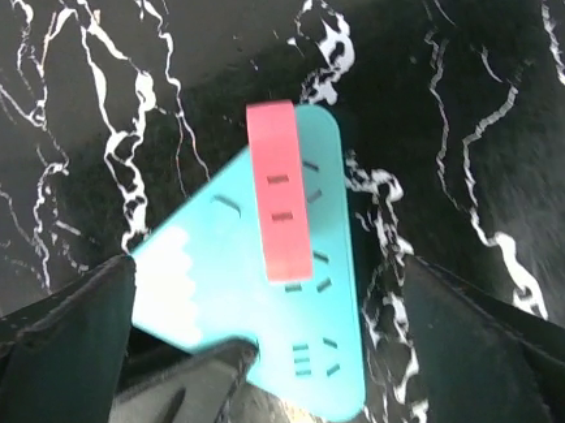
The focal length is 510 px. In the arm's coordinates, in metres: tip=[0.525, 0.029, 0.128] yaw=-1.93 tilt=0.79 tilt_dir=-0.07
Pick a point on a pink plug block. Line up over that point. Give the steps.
Pink plug block: pixel (272, 122)
Going straight down, the gripper lands at: (288, 251)
Gap right in the picture ≈ -0.005 m
Gap up in the picture ≈ 0.043 m
Picture right, in the arm's axes = (cos(yaw), sin(yaw)) = (cos(-1.93), sin(-1.93)) = (-0.352, -0.936)
Picture up, in the arm's axes = (-sin(yaw), cos(yaw)) = (0.936, -0.352)
Move = gap right × picture right + gap up × picture up = -0.005 × (-0.352, -0.936) + 0.043 × (0.936, -0.352) = (0.042, -0.010) m
Target = tip + move = (0.525, 0.029) + (0.042, -0.010) = (0.567, 0.019) m
Length of the move = √(0.042² + (-0.010)²) = 0.043 m
Lined up before the move (within 0.02 m)? 0.043 ≥ 0.02, so no
